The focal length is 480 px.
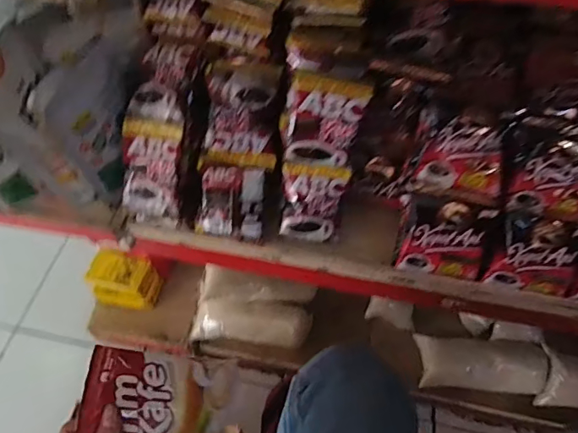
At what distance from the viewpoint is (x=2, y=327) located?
1.105 m

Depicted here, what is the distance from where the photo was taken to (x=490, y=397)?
2.823 feet

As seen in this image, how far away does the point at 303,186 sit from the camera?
1.682ft

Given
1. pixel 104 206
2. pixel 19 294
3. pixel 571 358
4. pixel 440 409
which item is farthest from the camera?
pixel 19 294

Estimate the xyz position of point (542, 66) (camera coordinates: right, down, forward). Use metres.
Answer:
(0.279, -0.165, 0.524)

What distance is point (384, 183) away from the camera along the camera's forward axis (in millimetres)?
565

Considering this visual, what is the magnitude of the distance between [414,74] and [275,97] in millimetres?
150

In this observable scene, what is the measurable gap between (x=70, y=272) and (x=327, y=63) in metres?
0.822

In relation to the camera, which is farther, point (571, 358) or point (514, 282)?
point (571, 358)

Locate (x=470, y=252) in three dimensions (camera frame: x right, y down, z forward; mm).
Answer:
(187, 37, 492)

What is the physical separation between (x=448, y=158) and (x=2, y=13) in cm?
54.6

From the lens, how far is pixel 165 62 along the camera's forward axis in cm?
52.6

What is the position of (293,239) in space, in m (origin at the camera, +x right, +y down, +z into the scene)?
(0.005, 0.027, 0.553)

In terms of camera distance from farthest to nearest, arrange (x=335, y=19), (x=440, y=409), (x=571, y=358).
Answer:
(x=440, y=409)
(x=571, y=358)
(x=335, y=19)

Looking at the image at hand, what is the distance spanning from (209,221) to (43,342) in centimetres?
67.9

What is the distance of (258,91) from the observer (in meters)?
0.512

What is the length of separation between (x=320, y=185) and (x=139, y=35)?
0.935 ft

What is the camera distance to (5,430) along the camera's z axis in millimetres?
934

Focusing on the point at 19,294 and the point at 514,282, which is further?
the point at 19,294

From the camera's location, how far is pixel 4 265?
45.53 inches

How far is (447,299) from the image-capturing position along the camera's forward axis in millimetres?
558

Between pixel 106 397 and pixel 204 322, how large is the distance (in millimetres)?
508

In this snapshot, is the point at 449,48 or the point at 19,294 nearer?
the point at 449,48
